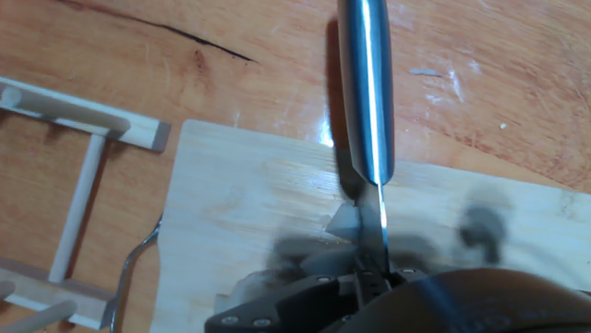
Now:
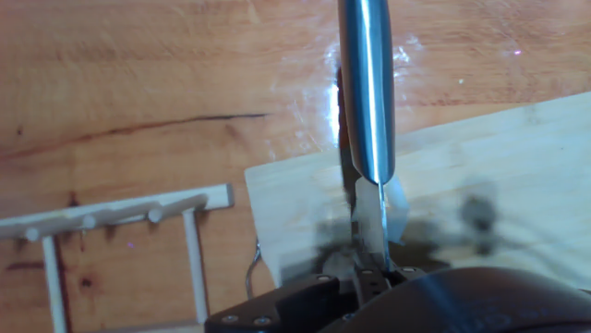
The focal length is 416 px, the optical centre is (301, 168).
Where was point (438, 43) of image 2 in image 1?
[495, 68]
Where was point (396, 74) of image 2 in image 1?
[430, 83]
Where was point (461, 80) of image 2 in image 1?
[503, 125]
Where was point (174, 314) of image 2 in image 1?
[28, 254]
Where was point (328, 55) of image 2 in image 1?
hidden
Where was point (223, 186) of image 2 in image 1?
[156, 122]
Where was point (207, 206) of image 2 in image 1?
[124, 137]
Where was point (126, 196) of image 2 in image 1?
[36, 83]
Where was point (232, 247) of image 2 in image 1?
[135, 203]
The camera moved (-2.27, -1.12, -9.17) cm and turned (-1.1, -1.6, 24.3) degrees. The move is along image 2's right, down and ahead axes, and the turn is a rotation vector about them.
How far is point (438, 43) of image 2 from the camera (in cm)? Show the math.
Same point in image 1: (495, 68)
Lens distortion: small
With the camera's turn undone = (495, 68) rotated by (1.1, 1.6, -24.3) degrees = (449, -16)
Disparity in y = -16 - 43 = -59 px
Pixels from centre = -16 - 168 = -184 px
Depth = (focal length × move down - pixels from centre × move ahead) / disparity = (416 × (-1.12) - (-184) × (-9.17)) / (-59) = (-465.92 - 1687.28) / (-59) = -2153.2 / (-59) = 36.5 cm
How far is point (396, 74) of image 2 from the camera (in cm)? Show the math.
Same point in image 1: (430, 83)
Lens distortion: small
With the camera's turn undone = (430, 83) rotated by (1.1, 1.6, -24.3) degrees = (394, 26)
Disparity in y = 26 - 74 = -48 px
Pixels from centre = 26 - 168 = -142 px
Depth = (focal length × move down - pixels from centre × move ahead) / disparity = (416 × (-1.12) - (-142) × (-9.17)) / (-48) = (-465.92 - 1302.14) / (-48) = -1768.06 / (-48) = 36.8 cm
